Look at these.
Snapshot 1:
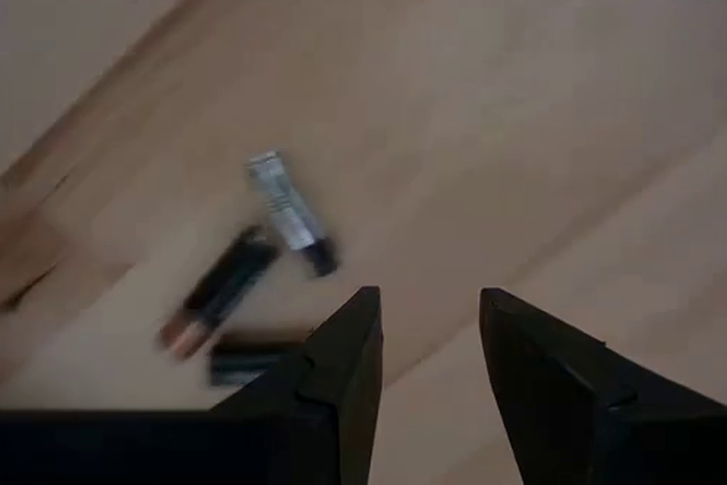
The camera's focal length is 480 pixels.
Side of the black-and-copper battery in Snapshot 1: left.
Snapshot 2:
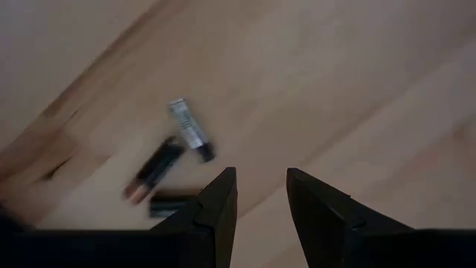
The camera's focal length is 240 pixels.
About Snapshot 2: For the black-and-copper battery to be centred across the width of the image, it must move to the right.
